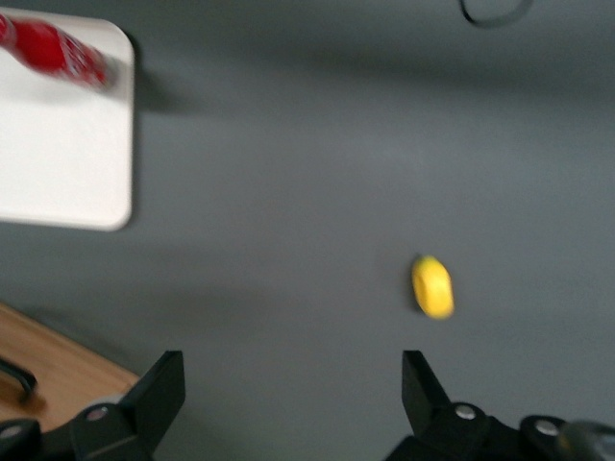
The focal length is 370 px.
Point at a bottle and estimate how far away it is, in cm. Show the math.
Pixel: (35, 42)
Edges: (43, 73), (63, 33)
Span in the image = √((63 − 43)² + (73 − 33)²) = 45 px
Real span ≈ 4.7 cm
Distance from the camera = focal length × real span ÷ span in the image = 370 × 4.7 ÷ 45 = 38.6 cm
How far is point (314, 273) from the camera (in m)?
0.551
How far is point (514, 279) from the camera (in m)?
0.571
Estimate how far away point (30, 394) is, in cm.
42.6
